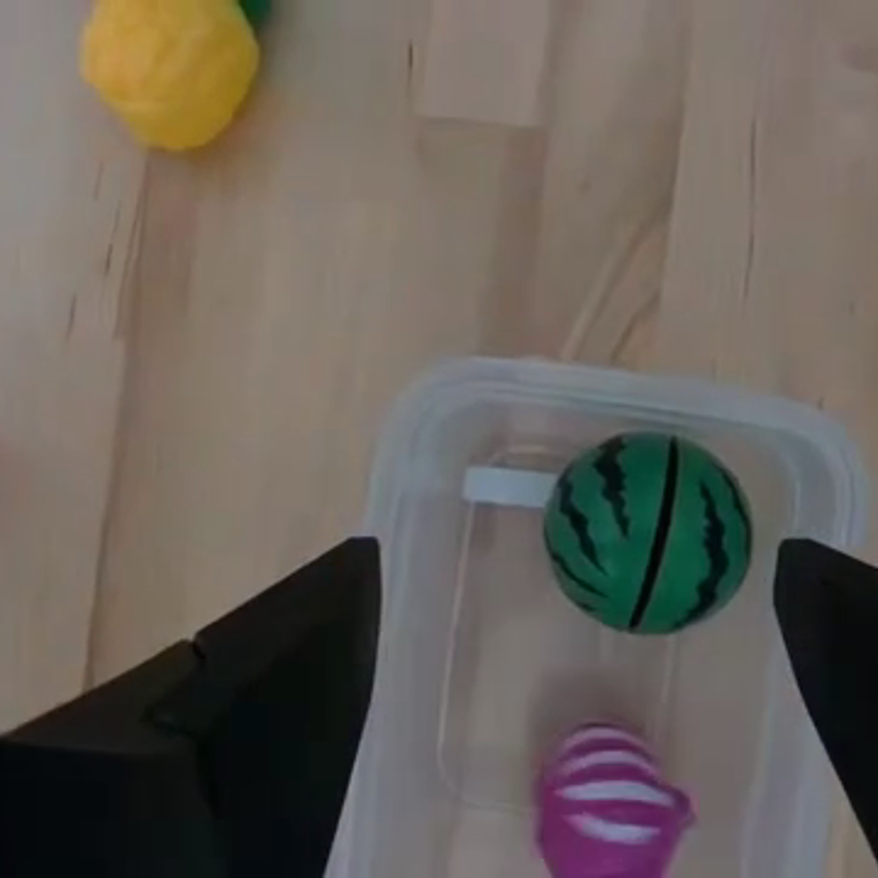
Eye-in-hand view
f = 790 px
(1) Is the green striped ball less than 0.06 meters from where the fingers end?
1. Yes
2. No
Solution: 2
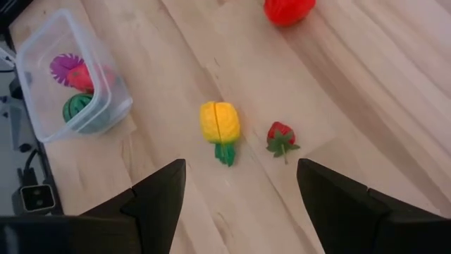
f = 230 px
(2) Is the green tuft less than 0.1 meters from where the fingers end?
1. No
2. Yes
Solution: 1
